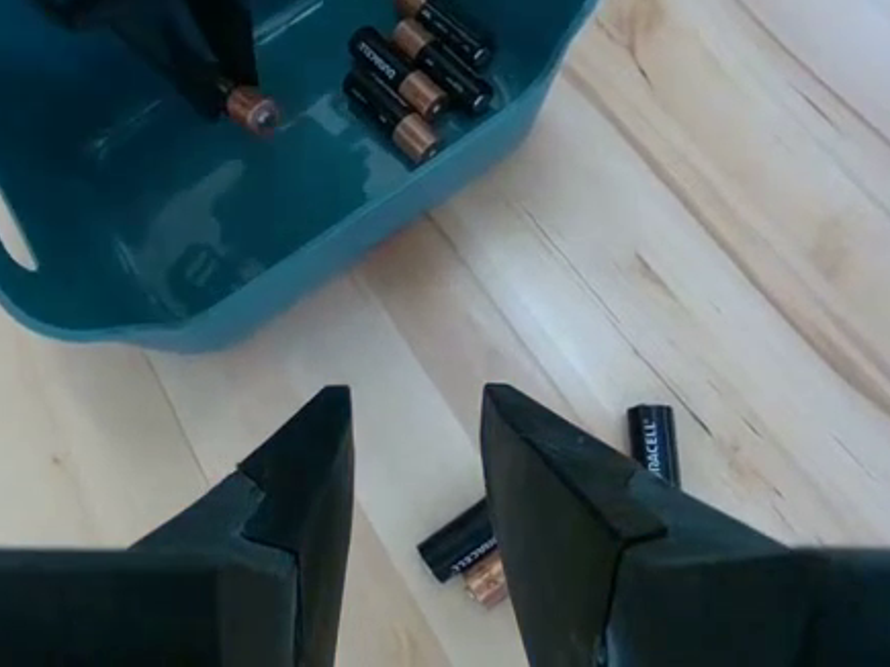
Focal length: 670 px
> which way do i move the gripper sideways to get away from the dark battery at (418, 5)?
Left.
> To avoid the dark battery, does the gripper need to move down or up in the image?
Down.
